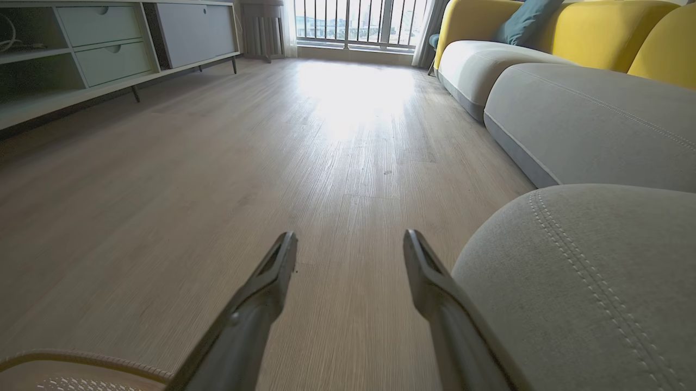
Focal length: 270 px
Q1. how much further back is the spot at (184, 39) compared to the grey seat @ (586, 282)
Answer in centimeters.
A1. Roughly 127.5 centimeters farther from the camera.

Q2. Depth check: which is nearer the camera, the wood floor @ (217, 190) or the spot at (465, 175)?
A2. Closer: the wood floor @ (217, 190)

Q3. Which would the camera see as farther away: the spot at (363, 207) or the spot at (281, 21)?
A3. The spot at (281, 21) lies farther out.

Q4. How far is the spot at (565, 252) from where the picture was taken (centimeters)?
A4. The spot at (565, 252) sits about 21.0 centimeters away.

